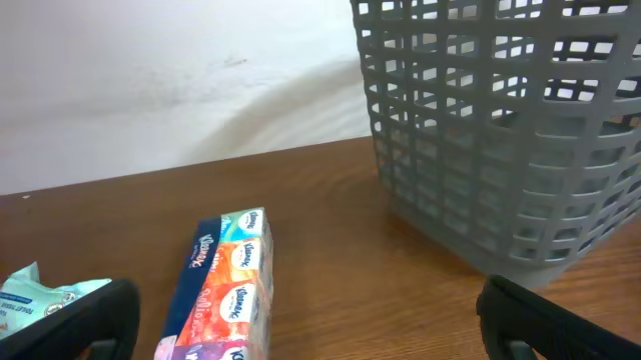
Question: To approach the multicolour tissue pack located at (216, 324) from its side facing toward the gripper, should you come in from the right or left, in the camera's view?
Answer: Right.

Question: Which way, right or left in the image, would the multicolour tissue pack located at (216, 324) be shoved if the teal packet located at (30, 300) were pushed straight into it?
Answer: Right.

